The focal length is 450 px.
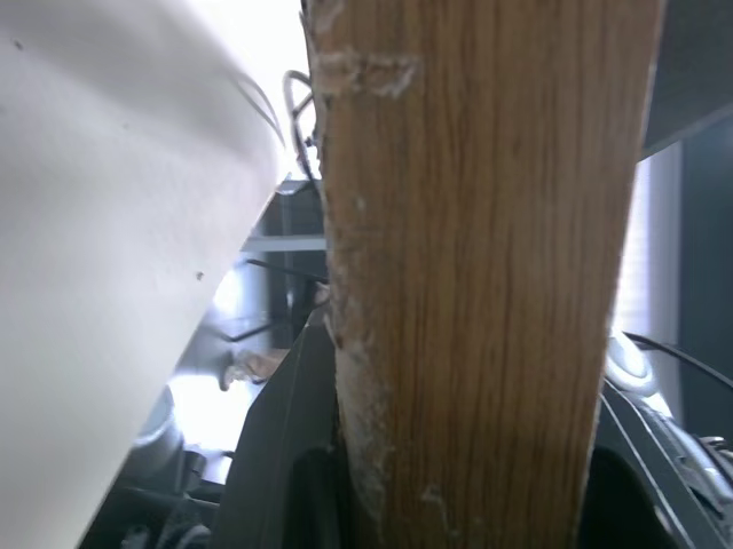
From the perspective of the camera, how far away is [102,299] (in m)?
0.18

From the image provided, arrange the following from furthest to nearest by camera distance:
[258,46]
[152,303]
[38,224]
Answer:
[258,46] → [152,303] → [38,224]

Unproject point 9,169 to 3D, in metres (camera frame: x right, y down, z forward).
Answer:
(-0.109, -0.033, 0.136)

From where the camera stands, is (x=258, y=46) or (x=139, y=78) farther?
(x=258, y=46)

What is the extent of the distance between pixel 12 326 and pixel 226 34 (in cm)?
20.7

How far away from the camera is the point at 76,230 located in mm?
162

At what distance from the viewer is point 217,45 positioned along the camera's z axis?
25.6cm

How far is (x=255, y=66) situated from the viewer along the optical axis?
0.31 metres

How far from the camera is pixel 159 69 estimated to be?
0.675 ft

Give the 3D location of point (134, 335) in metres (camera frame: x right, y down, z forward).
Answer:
(-0.100, 0.026, 0.195)

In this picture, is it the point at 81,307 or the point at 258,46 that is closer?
the point at 81,307

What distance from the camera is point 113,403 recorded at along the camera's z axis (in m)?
0.18

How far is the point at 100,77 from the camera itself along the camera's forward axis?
0.559ft

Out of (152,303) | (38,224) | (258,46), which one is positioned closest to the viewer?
(38,224)

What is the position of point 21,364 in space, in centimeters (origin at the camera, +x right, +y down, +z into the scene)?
(-11.0, 2.8, 14.2)

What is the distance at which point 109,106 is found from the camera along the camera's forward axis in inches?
6.92

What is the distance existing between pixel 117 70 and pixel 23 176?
6.5cm

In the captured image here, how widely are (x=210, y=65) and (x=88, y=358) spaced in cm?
17.1

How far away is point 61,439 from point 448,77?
0.18 metres

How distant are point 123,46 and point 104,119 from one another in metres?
0.03

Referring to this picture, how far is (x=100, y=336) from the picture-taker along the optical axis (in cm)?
17.5

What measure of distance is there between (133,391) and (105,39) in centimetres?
14.3

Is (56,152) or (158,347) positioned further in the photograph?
(158,347)
